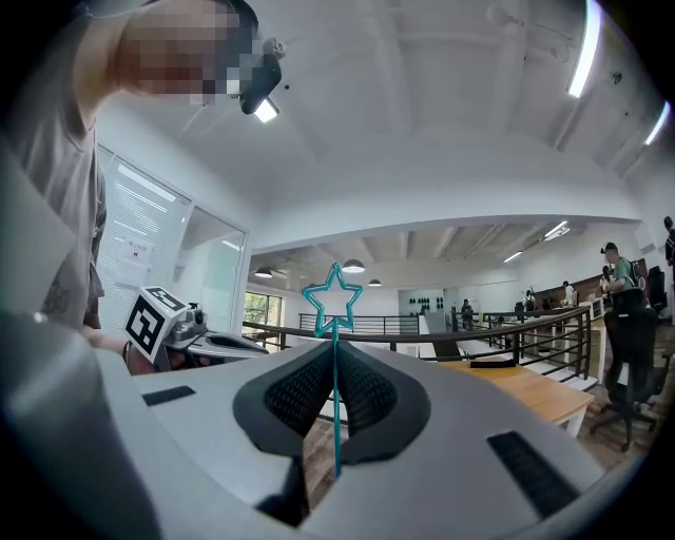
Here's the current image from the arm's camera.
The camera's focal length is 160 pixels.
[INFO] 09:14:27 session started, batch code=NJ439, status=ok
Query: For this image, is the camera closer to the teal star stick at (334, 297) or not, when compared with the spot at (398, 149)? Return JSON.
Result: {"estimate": false}
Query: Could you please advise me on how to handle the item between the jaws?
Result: Grip its thin stem gently.
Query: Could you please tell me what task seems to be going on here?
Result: Someone seems to be using a gripper to pick up or hold a thin item.
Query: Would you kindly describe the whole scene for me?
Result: A gripper with black textured jaws holds a teal star-shaped wand in a bright, white-walled room. A person with a blurred face stands close by on the left, next to a device with a black and white marker. Dark railings, a wooden table and several people can be seen in the background.
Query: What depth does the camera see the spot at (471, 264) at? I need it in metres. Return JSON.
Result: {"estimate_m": 5.30}
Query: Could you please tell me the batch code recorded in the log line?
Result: The batch code recorded is NJ439.
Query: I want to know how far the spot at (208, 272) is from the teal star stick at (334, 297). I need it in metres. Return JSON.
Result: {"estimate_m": 5.35}
